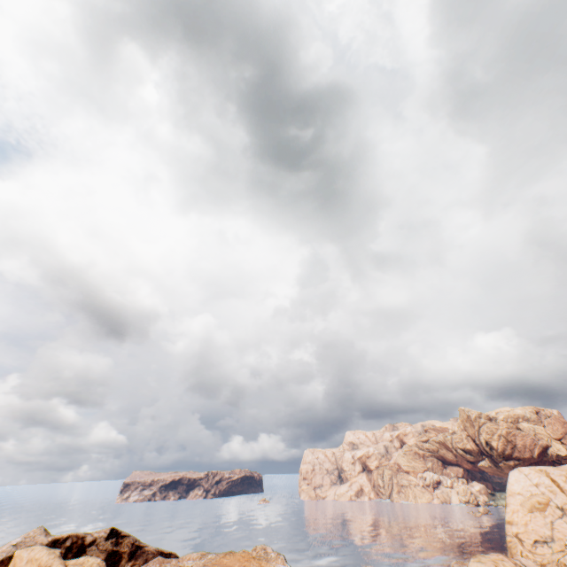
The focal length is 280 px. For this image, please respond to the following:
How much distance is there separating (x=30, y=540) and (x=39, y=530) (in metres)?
3.31

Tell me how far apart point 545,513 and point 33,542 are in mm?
113238

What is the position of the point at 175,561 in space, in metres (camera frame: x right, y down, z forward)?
(-18.62, 48.04, 49.03)

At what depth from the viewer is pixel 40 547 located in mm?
50750

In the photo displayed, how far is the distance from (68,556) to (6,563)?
10.9m

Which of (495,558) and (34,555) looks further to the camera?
(34,555)

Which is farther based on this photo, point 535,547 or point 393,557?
point 393,557

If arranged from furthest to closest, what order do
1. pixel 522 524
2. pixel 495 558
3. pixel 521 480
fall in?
pixel 521 480 → pixel 522 524 → pixel 495 558

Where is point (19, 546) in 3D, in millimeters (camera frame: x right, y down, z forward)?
(-50284, 49948, 53906)

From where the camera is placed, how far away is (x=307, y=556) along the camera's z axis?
75.9 meters

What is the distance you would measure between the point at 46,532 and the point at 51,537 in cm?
428

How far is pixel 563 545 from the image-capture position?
62.4 metres

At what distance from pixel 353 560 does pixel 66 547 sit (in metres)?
66.5

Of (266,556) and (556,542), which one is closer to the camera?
(266,556)

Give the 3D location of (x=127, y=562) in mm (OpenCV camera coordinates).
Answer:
(-35403, 63084, 64188)

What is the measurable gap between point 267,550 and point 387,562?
37.3m

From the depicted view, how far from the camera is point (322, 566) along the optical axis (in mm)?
69188

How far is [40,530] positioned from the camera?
60250 mm

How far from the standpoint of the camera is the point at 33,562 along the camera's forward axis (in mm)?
48000

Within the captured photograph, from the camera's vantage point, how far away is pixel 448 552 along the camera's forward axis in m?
77.3

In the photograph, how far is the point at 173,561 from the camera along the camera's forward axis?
48906 mm

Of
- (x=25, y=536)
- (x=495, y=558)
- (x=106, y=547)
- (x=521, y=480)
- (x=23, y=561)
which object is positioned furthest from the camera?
(x=521, y=480)

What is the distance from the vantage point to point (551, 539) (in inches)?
2539
